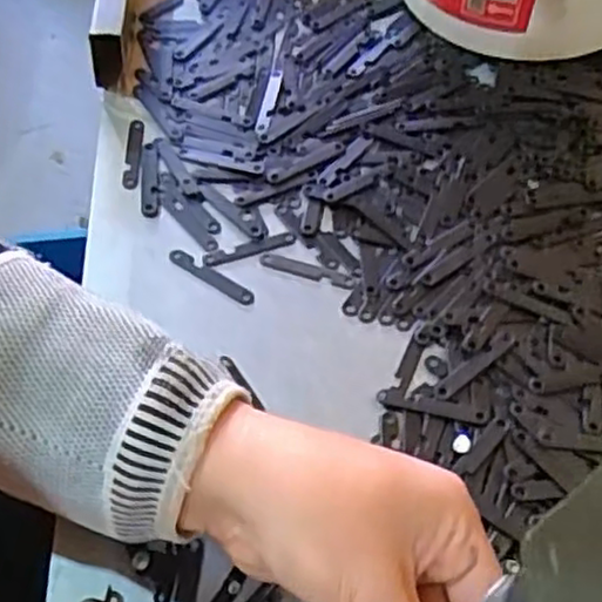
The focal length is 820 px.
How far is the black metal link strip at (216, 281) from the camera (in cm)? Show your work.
Edge pixels: (170, 252), (253, 303)
Actual span ≈ 5.2 cm
Span in pixels = √((253 − 170)² + (303 − 252)²) = 97 px
Depth = focal length × actual span ÷ span in pixels = 820 × 5.2 ÷ 97 = 44.0 cm
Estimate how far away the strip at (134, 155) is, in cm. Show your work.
Edge pixels: (138, 119), (129, 190)
Actual span ≈ 4.1 cm
Span in pixels = √((138 − 129)² + (190 − 119)²) = 72 px
Depth = focal length × actual span ÷ span in pixels = 820 × 4.1 ÷ 72 = 46.7 cm
